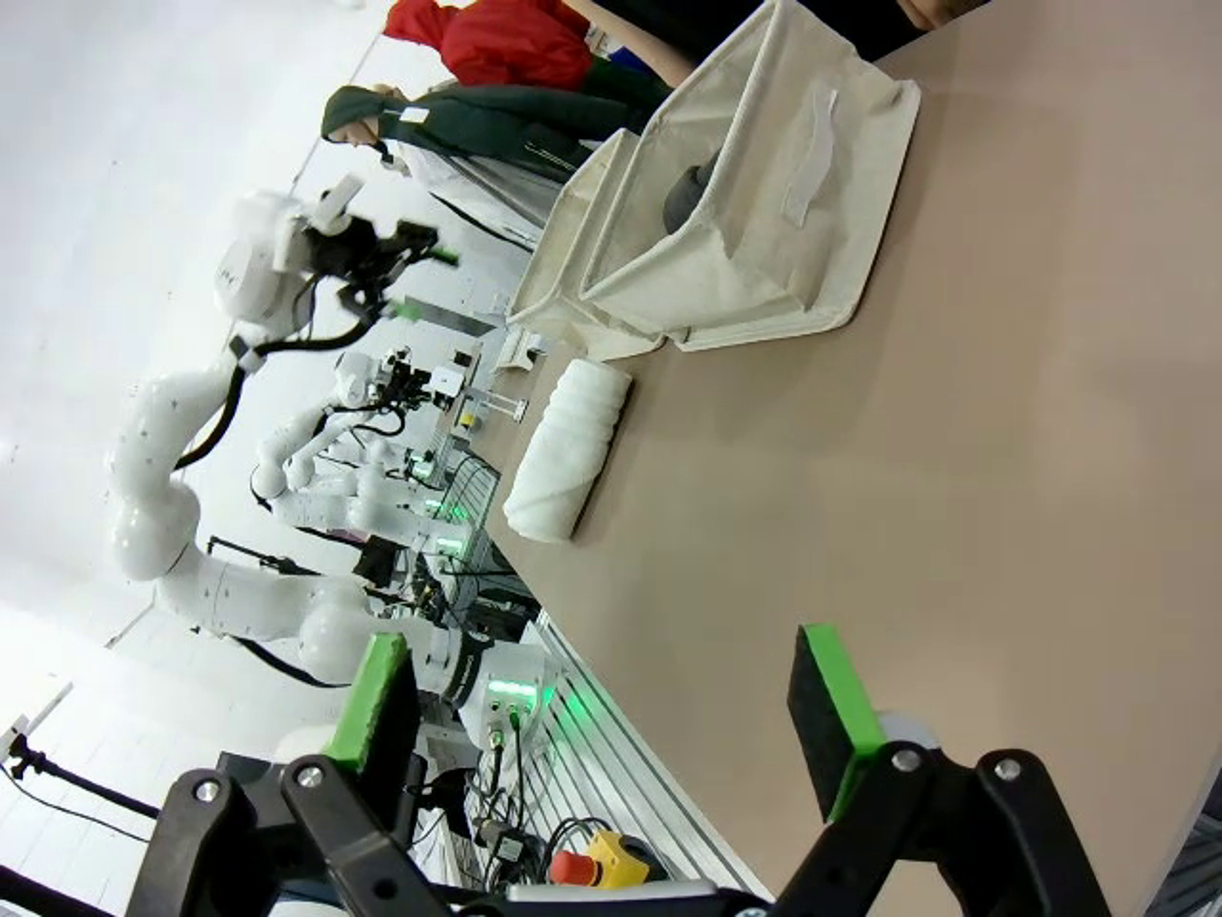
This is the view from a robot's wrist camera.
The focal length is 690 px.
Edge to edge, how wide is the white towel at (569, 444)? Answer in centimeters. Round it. Around 8cm across.
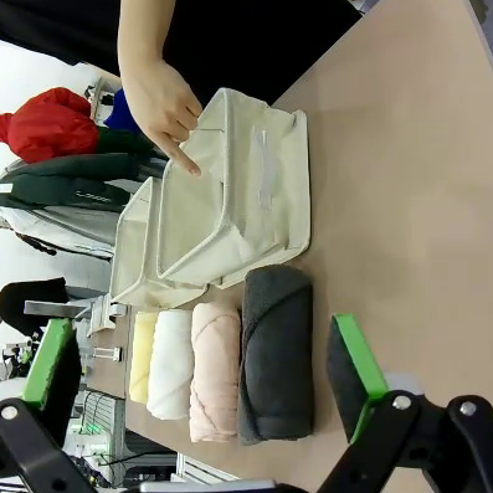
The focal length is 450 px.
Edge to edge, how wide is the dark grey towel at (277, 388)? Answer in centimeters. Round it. Around 8cm across.
